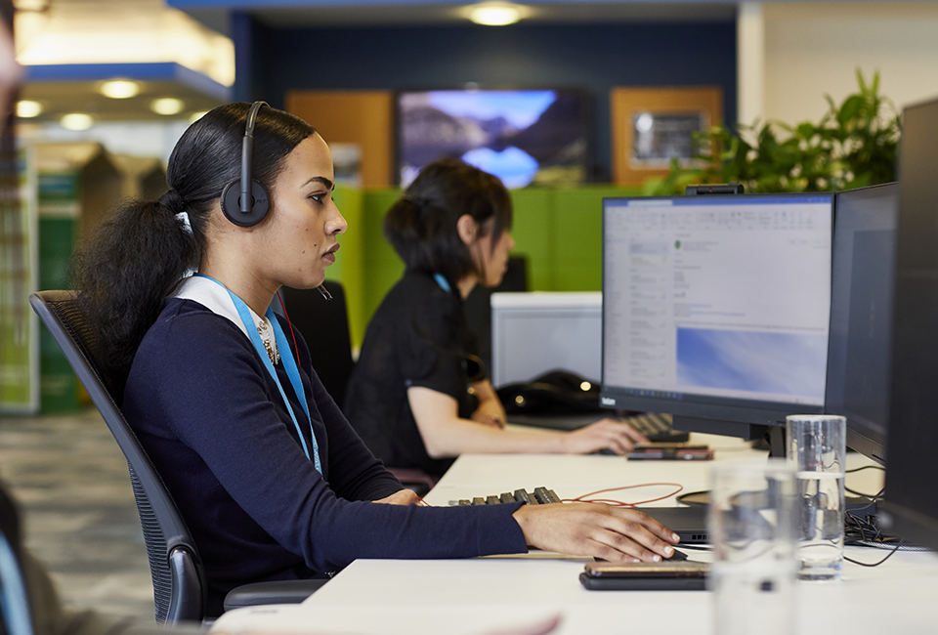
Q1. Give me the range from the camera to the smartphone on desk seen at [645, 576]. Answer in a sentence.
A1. In camera coordinates, the smartphone on desk seen at [645, 576] has a depth of 149 cm.

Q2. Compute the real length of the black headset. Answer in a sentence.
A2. The maximum extent of the black headset is roughly 16 cm.

